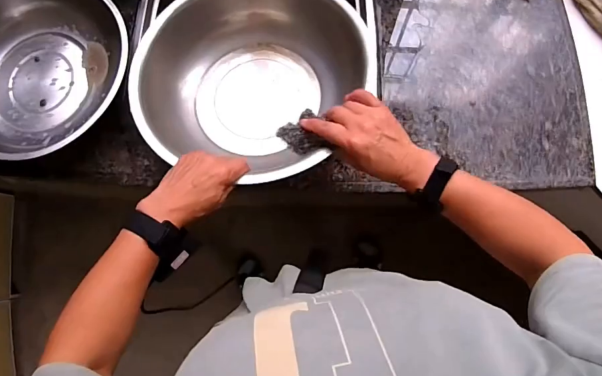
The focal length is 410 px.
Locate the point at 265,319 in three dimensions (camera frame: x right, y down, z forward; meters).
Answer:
(-0.024, 0.094, 0.279)

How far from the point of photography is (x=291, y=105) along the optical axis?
0.602 meters

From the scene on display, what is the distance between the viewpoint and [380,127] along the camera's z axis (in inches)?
17.67

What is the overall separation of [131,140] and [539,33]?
718 mm

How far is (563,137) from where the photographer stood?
0.579 meters

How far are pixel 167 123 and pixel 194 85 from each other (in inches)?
3.79

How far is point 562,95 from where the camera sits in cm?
58.6

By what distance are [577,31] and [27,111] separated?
3.250ft

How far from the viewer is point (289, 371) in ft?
0.759

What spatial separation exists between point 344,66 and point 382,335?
406 millimetres

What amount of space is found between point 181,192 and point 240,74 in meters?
0.275

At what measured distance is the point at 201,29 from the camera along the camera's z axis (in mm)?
532

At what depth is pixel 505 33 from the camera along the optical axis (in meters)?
0.600

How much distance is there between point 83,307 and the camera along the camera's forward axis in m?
0.327

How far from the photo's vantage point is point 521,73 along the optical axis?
1.944ft

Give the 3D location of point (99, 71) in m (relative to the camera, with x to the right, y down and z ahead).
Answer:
(-0.338, -0.189, 0.605)

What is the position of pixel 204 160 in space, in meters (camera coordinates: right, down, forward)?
(-0.108, -0.030, 0.450)
